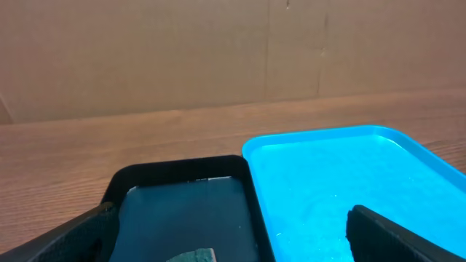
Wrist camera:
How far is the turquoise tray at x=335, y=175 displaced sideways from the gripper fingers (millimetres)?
For the turquoise tray at x=335, y=175: 157 mm right.
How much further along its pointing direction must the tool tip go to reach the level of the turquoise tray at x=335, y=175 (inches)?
Still 8.9 in.
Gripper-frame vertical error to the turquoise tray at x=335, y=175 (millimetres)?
It's 149 mm down in the gripper's frame.
